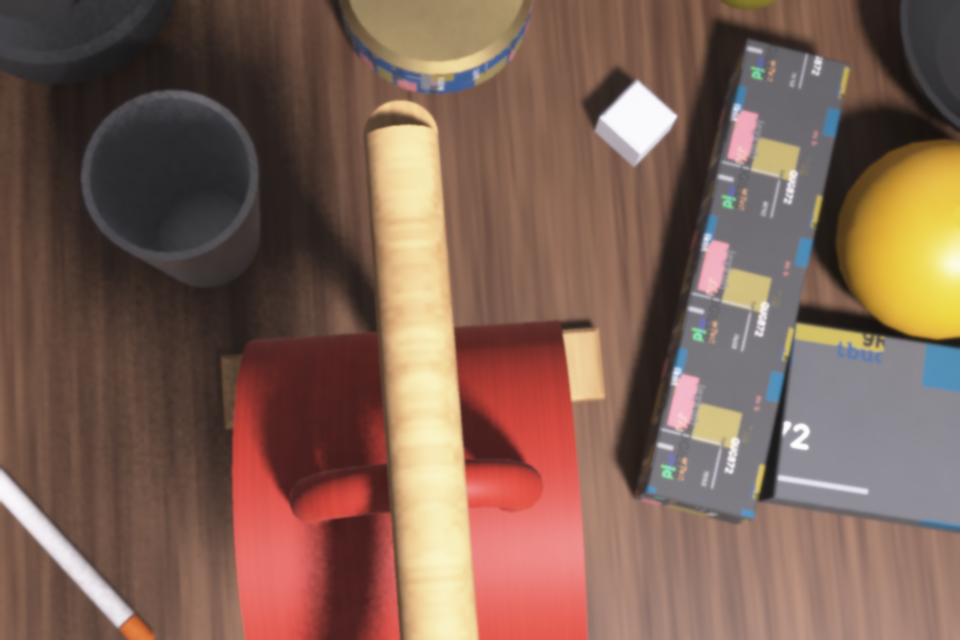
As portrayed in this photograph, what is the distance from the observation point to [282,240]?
68.3cm

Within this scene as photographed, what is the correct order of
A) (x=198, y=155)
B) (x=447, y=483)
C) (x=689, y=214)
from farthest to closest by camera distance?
(x=689, y=214) → (x=198, y=155) → (x=447, y=483)

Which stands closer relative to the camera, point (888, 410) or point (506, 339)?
point (506, 339)

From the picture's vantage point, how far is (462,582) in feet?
0.979

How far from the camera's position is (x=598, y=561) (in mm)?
663

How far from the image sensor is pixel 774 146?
65.9 centimetres

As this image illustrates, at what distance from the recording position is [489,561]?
0.351 m

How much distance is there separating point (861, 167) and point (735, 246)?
0.285ft

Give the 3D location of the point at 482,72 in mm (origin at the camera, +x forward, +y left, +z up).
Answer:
(679, -1, 107)

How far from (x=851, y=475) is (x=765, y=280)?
3.42 inches

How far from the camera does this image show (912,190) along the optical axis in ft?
2.044

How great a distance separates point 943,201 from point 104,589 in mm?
372

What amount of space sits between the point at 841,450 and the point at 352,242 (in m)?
0.225

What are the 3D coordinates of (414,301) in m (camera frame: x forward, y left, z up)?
(0.305, 0.013, 0.004)

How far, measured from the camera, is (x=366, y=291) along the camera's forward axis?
2.231 feet

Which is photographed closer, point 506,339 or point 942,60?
point 506,339

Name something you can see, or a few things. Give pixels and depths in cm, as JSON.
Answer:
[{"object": "mug", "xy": [341, 425], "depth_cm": 35.8}, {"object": "box", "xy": [743, 284], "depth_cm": 64.8}]

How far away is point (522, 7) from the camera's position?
66.9 centimetres
